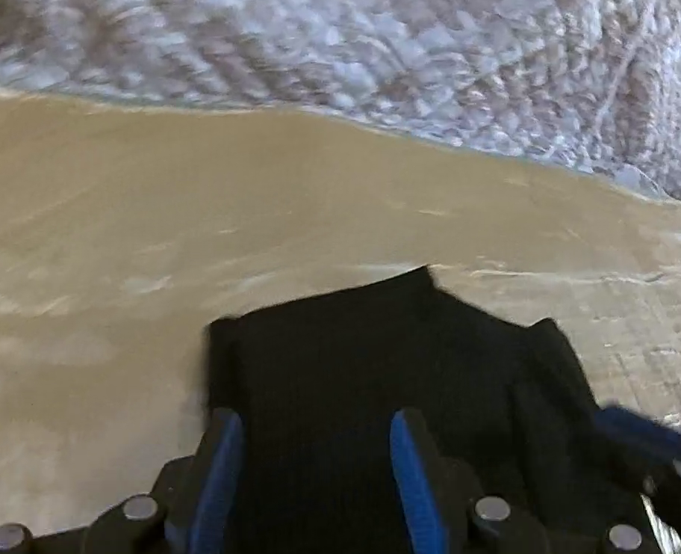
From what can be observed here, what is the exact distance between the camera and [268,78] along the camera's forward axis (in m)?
0.458

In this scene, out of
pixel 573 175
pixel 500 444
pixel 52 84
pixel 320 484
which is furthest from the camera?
pixel 573 175

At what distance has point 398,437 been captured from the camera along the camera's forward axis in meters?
0.106

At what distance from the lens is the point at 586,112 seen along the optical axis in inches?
22.34

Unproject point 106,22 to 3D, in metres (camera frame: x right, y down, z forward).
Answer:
(-0.233, -0.264, 0.372)

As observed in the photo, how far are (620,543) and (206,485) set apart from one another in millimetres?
80

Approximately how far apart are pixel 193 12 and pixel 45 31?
0.162 metres

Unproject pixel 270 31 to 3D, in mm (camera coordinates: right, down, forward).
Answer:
(-69, -256, 427)

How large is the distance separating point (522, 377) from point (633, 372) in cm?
13.5

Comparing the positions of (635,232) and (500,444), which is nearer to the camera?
(500,444)

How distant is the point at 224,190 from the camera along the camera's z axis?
296 millimetres

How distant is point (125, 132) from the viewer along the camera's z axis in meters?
0.315

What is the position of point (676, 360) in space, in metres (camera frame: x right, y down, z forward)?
(0.290, 0.067, 0.313)

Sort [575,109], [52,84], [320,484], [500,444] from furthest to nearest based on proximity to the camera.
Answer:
[575,109], [52,84], [500,444], [320,484]

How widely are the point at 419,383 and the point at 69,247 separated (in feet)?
0.662

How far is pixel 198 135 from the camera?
1.098ft

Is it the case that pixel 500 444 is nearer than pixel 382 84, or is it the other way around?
pixel 500 444

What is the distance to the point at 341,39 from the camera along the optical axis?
1.479ft

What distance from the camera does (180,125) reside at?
1.116 feet

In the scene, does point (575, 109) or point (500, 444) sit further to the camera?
point (575, 109)

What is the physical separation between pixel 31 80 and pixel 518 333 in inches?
20.07

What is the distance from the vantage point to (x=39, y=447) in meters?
0.147
